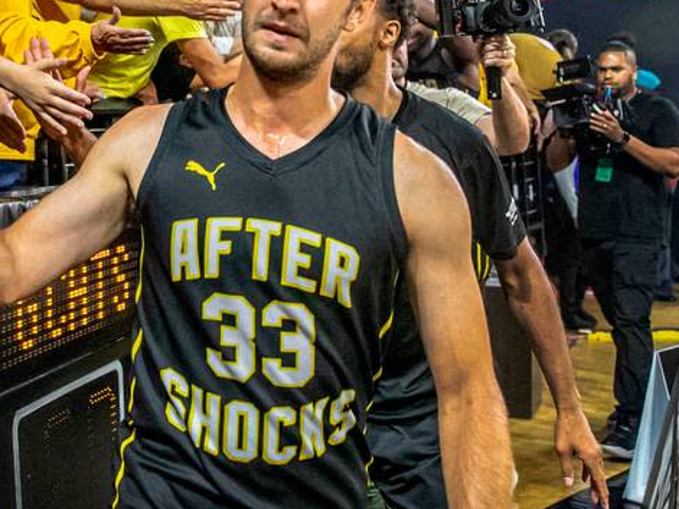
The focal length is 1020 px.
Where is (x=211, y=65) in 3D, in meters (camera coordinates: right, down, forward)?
(-0.54, -0.80, 4.26)

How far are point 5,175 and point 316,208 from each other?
210 centimetres

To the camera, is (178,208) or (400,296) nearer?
(178,208)

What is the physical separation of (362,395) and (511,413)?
4073 millimetres

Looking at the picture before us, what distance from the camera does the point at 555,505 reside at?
475cm

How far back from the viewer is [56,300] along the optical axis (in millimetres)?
3002

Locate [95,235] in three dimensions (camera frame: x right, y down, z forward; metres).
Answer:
(-0.48, -0.04, 1.95)

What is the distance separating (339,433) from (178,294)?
0.40 m

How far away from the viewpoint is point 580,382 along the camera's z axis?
263 inches

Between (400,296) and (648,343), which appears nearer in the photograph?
(400,296)

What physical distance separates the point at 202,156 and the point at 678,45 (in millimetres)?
8003

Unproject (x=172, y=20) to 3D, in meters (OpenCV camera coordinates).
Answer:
(-0.65, -0.92, 3.90)

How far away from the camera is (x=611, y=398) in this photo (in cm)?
637

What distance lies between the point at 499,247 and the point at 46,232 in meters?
1.44

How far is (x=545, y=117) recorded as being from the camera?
6.90m

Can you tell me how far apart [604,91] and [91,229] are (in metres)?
4.55

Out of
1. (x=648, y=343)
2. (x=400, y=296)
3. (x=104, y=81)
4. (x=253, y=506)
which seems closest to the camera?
(x=253, y=506)

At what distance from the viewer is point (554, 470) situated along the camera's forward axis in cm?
518

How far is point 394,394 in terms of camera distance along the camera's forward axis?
110 inches

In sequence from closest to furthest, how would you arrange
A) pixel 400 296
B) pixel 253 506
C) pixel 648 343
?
pixel 253 506 < pixel 400 296 < pixel 648 343

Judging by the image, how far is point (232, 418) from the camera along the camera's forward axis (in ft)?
6.15

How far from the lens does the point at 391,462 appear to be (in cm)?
278

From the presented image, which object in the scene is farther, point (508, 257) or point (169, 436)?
point (508, 257)
